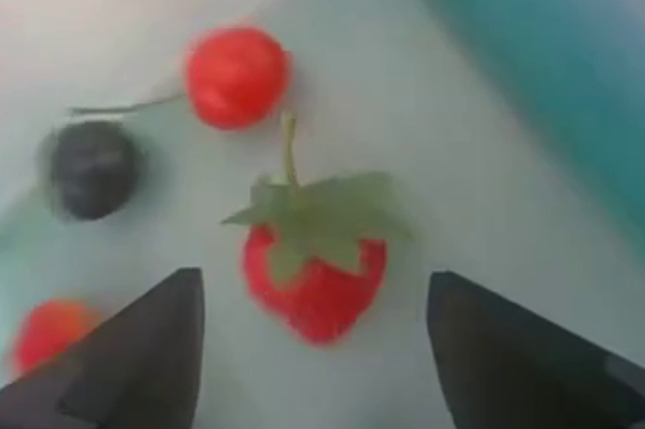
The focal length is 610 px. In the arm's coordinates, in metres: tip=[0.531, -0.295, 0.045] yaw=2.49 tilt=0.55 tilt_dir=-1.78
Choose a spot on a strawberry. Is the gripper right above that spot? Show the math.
Strawberry: pixel (322, 224)
Where the gripper would land: (348, 307)
Error right in the picture ≈ -0.004 m
Error up in the picture ≈ 0.018 m
Picture right, in the arm's axes = (cos(yaw), sin(yaw)) = (cos(2.49), sin(2.49)) = (-0.795, 0.606)
Picture up, in the arm's axes = (-sin(yaw), cos(yaw)) = (-0.606, -0.795)
Move = error right × picture right + error up × picture up = -0.004 × (-0.795, 0.606) + 0.018 × (-0.606, -0.795) = (-0.008, -0.017) m
Target = tip + move = (0.531, -0.295) + (-0.008, -0.017) = (0.523, -0.312) m
Length of the move = √((-0.008)² + (-0.017)²) = 0.019 m
Lined up (within 0.02 m)? 0.019 < 0.02, so yes
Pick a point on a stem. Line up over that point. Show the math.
Stem: pixel (288, 115)
Where the gripper would land: (348, 307)
Error right in the picture ≈ -0.016 m
Error up in the picture ≈ 0.049 m
Picture right, in the arm's axes = (cos(yaw), sin(yaw)) = (cos(2.49), sin(2.49)) = (-0.795, 0.606)
Picture up, in the arm's axes = (-sin(yaw), cos(yaw)) = (-0.606, -0.795)
Move = error right × picture right + error up × picture up = -0.016 × (-0.795, 0.606) + 0.049 × (-0.606, -0.795) = (-0.017, -0.049) m
Target = tip + move = (0.531, -0.295) + (-0.017, -0.049) = (0.514, -0.344) m
Length of the move = √((-0.017)² + (-0.049)²) = 0.052 m
Lined up before the move (within 0.02 m)? 0.052 ≥ 0.02, so no
